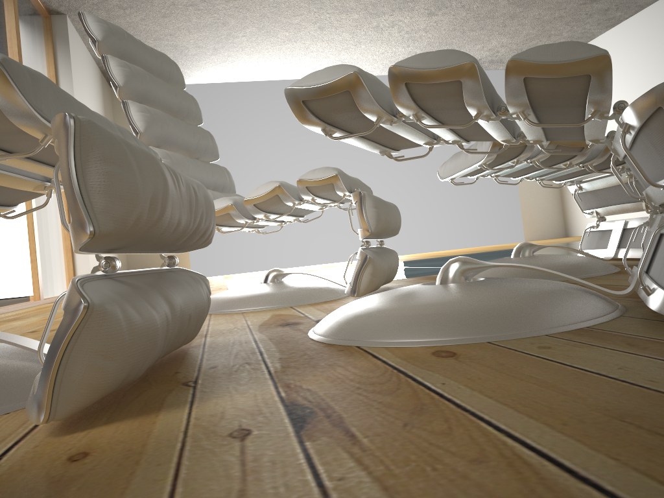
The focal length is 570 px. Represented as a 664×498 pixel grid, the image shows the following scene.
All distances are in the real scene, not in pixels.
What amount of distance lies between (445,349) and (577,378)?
23cm

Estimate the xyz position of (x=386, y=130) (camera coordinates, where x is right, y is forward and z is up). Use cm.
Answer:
(10, 105, 18)

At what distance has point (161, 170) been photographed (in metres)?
0.67

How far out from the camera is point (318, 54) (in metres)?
6.70

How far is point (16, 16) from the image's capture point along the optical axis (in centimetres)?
401

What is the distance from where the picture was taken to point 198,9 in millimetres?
5185

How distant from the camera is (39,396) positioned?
0.53 m

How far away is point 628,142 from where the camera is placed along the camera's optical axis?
0.87m

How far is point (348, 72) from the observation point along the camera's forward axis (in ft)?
2.71

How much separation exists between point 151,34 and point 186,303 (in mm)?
5421

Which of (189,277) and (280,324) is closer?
(189,277)

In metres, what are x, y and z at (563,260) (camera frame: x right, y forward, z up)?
(0.66, 1.65, -0.08)

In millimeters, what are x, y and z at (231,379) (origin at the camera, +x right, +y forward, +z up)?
(-124, 708, -182)

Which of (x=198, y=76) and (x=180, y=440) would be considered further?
(x=198, y=76)

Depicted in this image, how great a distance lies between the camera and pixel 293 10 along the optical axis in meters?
5.43

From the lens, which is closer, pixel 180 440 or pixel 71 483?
pixel 71 483

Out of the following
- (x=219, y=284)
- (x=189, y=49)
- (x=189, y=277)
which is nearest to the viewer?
(x=189, y=277)

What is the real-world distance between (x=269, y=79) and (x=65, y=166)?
7.17 metres

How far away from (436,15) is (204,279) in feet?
18.2

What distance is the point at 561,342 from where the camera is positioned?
0.72 meters

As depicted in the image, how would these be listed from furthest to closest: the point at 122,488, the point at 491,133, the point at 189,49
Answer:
the point at 189,49 > the point at 491,133 > the point at 122,488

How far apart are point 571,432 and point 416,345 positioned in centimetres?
40

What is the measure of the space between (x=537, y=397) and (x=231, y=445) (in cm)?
26
